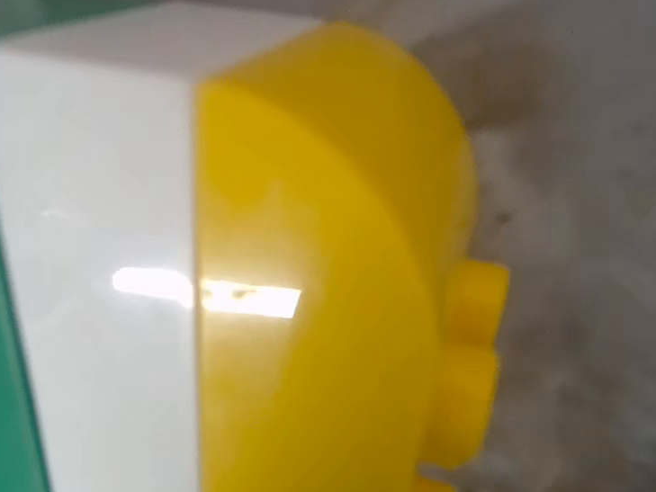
Question: What distance is point (510, 130) from the camera at, in centimetres? Answer in a sentence.
Answer: The depth is 6.8 centimeters.

Question: please estimate depth for point (238, 185)
Report lengths in centimetres. Tell me briefly.
Answer: Depth: 4.3 centimeters.

Question: Camera-to-point (550, 120) range, in centimetres? Tell me briefly.
Answer: Approximately 6.7 centimeters.

Question: Point (570, 391) and point (80, 292): which is further from the camera? Answer in a sentence.
Answer: The more distant is point (570, 391).

Question: Based on this photo, what's the distance between point (80, 292) and point (538, 120), in centimetres? Answer in a sentence.
Answer: I get 4.9 centimeters.

Question: How far into the scene is point (538, 120), counting from the camera, in centimetres? Tell me briefly.
Answer: Somewhere near 6.7 centimeters.

Question: I'd like the distance from the camera to point (465, 12). Report lengths in centimetres. Tell me briefly.
Answer: Somewhere near 6.5 centimeters.

Question: Next, the distance between point (465, 12) and point (238, 185). Report lengths in centimetres. Tell me briefly.
Answer: 3.5 centimeters

